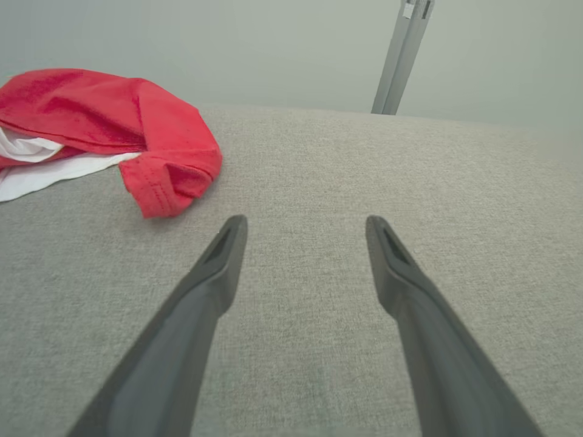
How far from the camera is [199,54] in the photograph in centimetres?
60.8

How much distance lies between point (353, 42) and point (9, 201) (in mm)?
652

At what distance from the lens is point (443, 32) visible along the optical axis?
0.635 m

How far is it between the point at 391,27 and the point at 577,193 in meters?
0.502

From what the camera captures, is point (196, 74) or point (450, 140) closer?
point (450, 140)

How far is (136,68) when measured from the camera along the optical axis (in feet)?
2.003

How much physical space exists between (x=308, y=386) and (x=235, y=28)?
2.135 ft

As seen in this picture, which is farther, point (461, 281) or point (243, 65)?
point (243, 65)

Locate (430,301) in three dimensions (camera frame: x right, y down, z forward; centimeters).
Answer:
(3.3, 2.0, 7.1)

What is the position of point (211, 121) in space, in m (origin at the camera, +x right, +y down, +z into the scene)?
(-0.093, -0.113, 0.342)

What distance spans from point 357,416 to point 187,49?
684 millimetres

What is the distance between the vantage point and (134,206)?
8.84 inches

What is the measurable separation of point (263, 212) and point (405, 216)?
0.387ft

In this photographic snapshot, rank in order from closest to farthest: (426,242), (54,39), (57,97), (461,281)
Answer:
(461,281)
(426,242)
(57,97)
(54,39)

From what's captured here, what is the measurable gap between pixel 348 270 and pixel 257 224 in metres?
0.074

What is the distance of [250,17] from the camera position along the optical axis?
0.574m

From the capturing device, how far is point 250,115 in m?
0.373

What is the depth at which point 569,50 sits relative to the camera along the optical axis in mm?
683

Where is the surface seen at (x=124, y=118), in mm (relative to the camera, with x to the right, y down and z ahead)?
(-152, -92, 267)

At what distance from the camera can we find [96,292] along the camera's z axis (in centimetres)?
17.4

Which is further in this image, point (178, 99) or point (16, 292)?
point (178, 99)

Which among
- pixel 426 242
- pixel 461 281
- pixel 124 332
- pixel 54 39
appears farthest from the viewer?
pixel 54 39

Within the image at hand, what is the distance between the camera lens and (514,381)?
0.539ft
